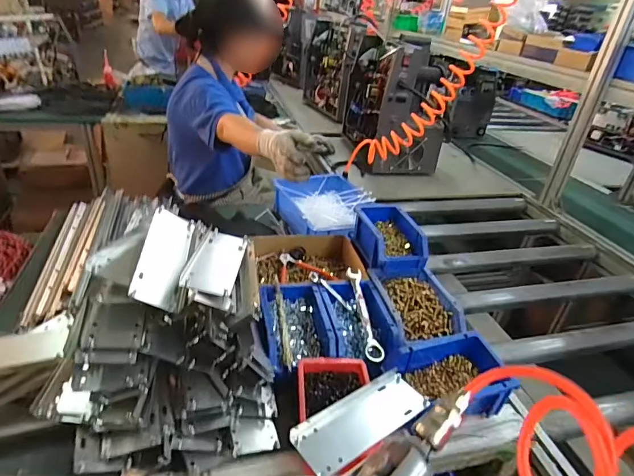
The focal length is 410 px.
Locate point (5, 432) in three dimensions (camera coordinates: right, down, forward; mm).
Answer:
(-371, 231, 488)

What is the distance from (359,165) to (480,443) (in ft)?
3.40

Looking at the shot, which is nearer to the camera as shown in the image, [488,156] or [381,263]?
[381,263]

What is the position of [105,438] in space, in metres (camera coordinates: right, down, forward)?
(-0.241, 0.228, 0.465)

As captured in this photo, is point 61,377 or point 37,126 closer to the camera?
point 61,377

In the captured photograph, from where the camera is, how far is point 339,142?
1.78 meters

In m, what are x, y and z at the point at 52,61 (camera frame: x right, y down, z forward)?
(-1.244, -0.830, 1.924)

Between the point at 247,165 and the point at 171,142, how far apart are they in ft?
0.83

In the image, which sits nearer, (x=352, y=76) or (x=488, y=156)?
(x=352, y=76)

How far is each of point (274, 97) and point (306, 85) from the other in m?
0.19

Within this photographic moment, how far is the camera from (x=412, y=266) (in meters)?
0.77

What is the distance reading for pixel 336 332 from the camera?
2.028 ft

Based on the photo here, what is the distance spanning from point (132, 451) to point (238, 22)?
115.3 cm

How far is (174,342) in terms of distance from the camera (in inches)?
20.71

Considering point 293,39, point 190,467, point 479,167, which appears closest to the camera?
point 190,467

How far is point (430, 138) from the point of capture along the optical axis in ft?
4.64

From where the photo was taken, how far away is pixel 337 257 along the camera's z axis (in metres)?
0.90

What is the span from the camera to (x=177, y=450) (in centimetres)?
48.5

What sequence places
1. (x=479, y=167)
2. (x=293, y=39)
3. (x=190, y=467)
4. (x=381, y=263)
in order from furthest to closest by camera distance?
1. (x=293, y=39)
2. (x=479, y=167)
3. (x=381, y=263)
4. (x=190, y=467)

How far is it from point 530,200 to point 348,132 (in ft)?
2.46

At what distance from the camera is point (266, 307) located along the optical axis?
658 millimetres

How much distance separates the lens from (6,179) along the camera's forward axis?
7.586ft

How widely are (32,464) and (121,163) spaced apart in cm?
147.2
